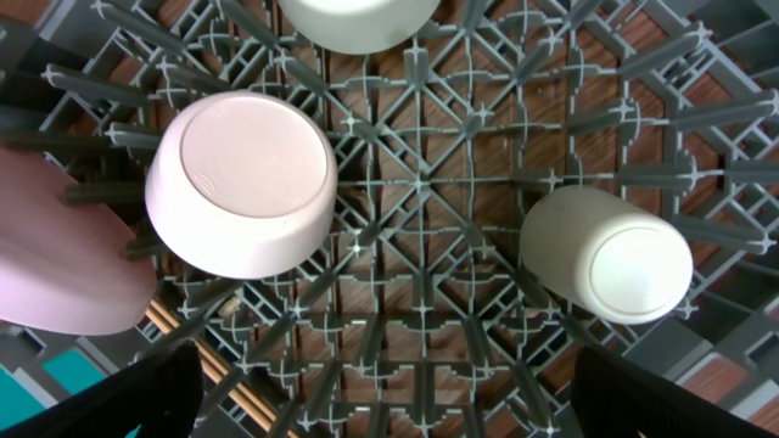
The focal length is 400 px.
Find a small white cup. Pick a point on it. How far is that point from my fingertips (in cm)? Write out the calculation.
Where the fingertips would meet: pixel (385, 362), depth ≈ 9.5 cm
Small white cup: pixel (604, 253), depth ≈ 19.8 cm
Ahead = object depth − fingertip depth = 19.8 − 9.5 = 10.3 cm
Right of the fingertips ≈ 11.0 cm
Down from the fingertips ≈ -1.7 cm
Straight-line distance = √(ahead² + right² + down²) = √(10.3² + 11.0² + (-1.7)²) = 15.2 cm
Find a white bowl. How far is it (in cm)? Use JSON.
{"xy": [353, 26], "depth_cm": 23.4}
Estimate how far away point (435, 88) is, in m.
0.299
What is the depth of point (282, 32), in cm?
30.7
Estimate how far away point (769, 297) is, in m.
0.240
